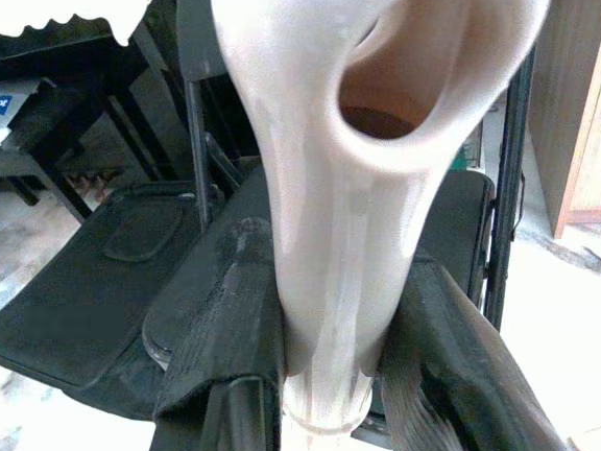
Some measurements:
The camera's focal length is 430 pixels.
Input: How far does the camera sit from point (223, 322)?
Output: The camera is 0.063 meters from point (223, 322).
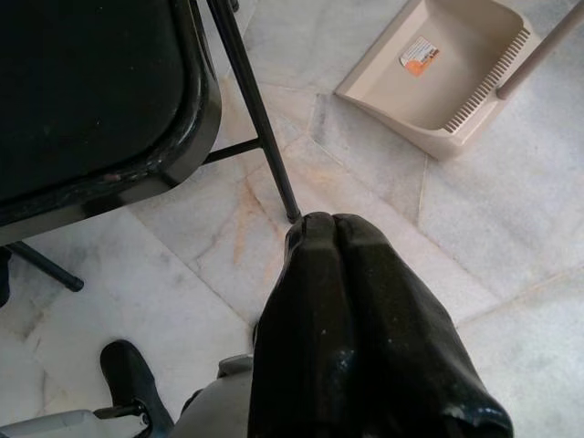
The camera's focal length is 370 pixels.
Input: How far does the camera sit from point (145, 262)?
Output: The camera is 0.643 meters from point (145, 262).
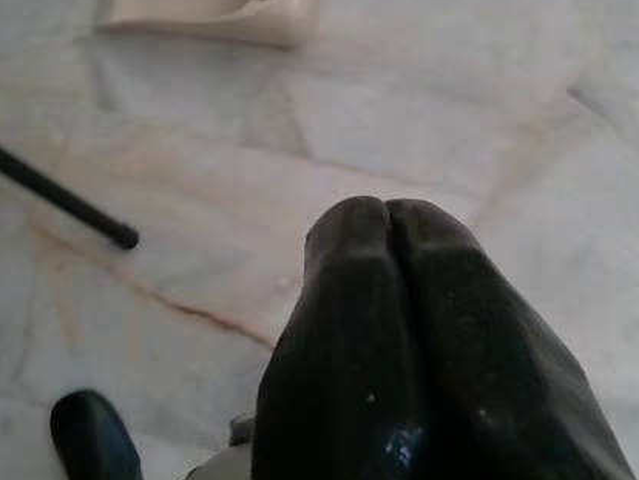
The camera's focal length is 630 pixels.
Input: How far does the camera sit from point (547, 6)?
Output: The camera is 0.628 meters from point (547, 6).
